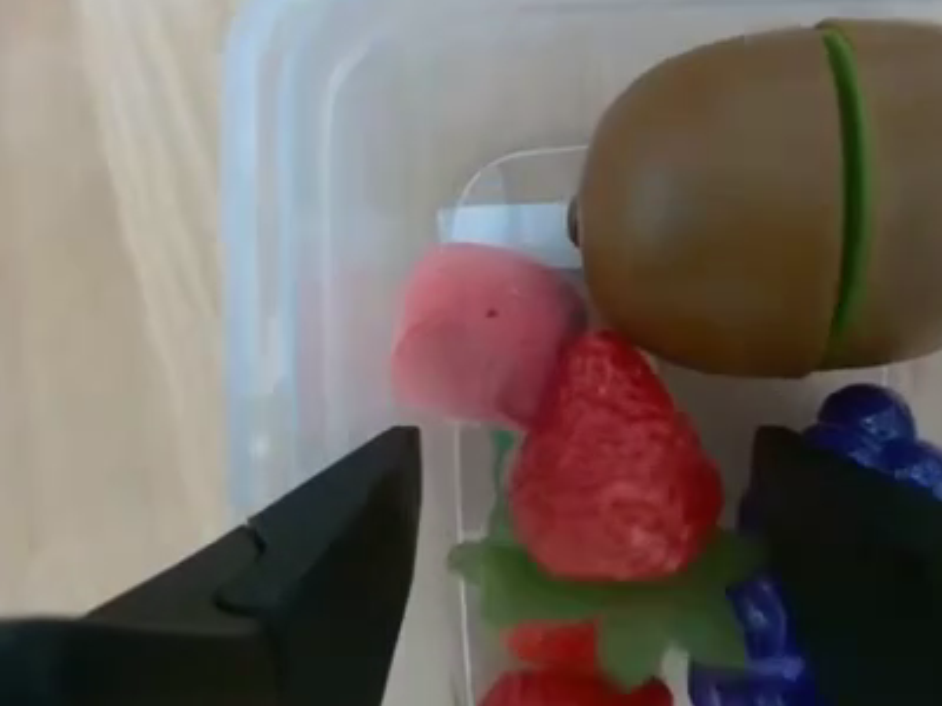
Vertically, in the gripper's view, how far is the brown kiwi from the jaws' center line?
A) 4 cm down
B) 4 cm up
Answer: B)
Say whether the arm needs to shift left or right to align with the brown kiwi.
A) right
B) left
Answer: A)
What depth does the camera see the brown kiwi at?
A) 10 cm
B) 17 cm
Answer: A)
